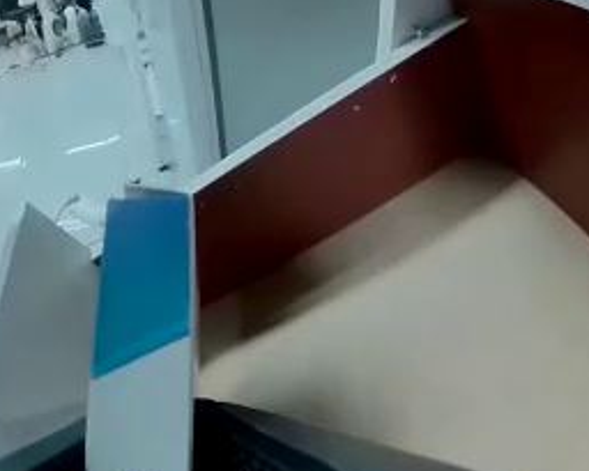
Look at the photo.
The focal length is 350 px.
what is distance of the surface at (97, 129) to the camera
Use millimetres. about 1394 mm
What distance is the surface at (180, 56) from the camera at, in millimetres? about 467 mm
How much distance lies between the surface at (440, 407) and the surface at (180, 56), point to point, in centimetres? about 52 cm
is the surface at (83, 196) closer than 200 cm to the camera yes
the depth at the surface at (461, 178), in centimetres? about 25 cm
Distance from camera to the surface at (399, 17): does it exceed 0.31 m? no
